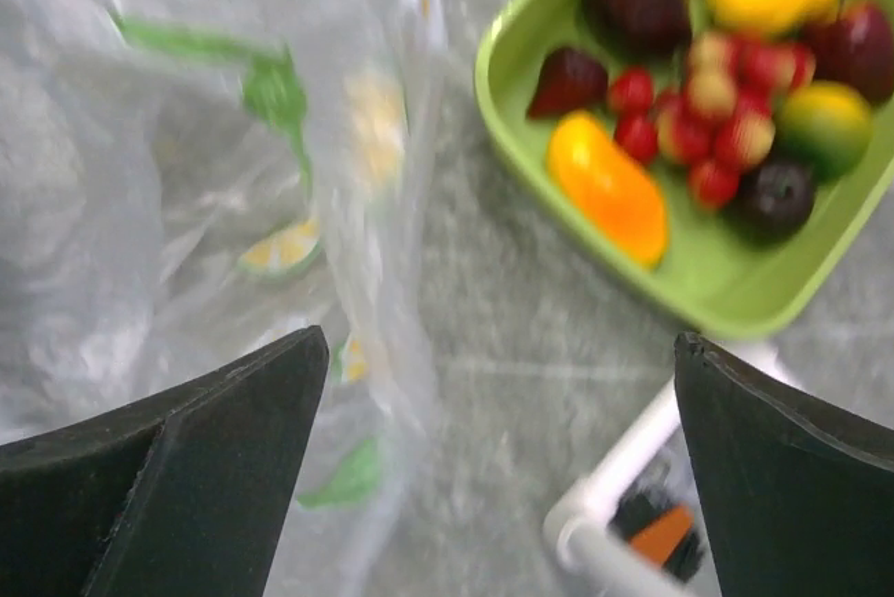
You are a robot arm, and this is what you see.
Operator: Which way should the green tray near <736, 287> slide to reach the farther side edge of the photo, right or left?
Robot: left
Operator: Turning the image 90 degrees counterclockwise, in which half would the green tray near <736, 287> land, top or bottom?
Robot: top
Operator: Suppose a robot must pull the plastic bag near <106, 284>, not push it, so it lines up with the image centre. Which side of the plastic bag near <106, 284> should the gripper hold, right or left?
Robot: right
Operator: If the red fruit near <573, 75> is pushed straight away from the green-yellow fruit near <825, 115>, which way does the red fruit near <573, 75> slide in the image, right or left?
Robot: left
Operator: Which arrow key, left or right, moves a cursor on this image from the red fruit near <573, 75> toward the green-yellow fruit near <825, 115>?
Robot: right
